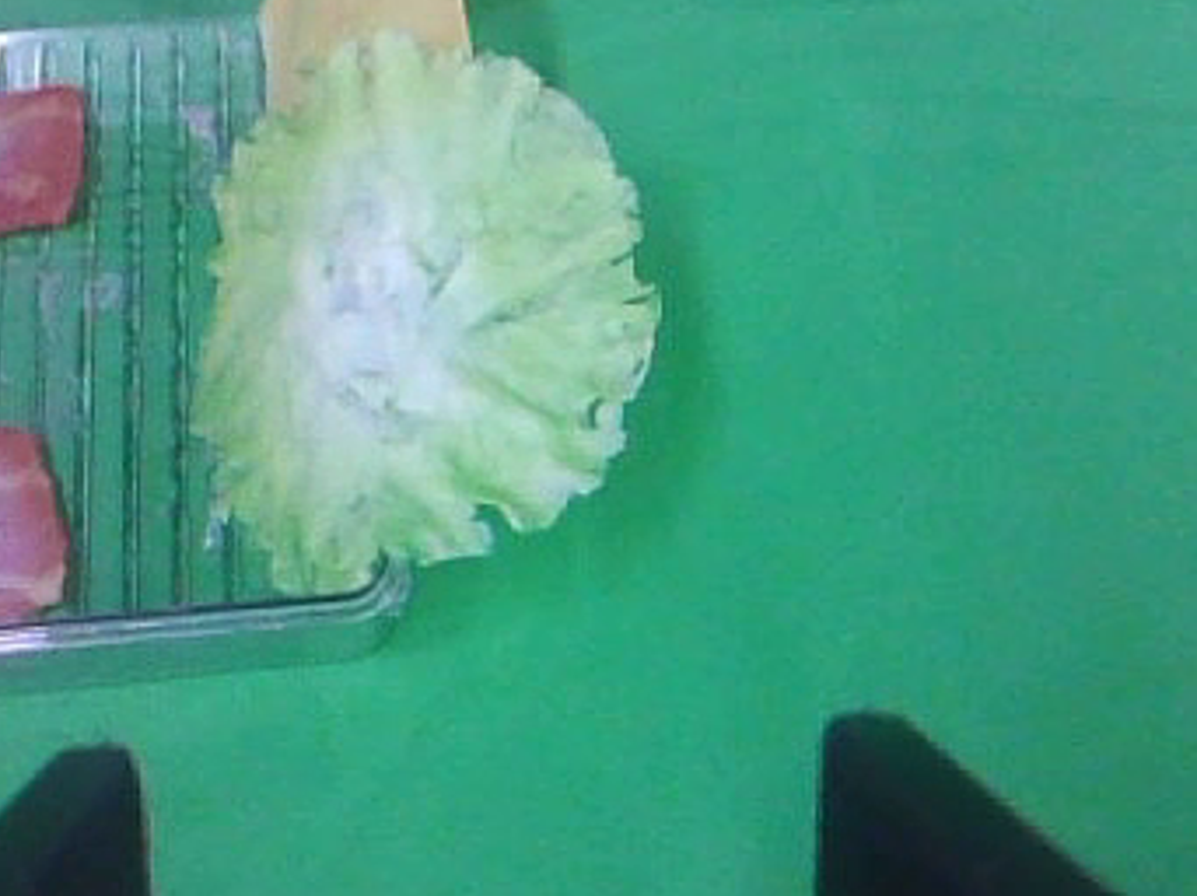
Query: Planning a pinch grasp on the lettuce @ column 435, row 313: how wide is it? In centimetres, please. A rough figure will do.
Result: 9 centimetres.
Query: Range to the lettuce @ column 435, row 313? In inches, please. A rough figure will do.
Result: 13 inches.
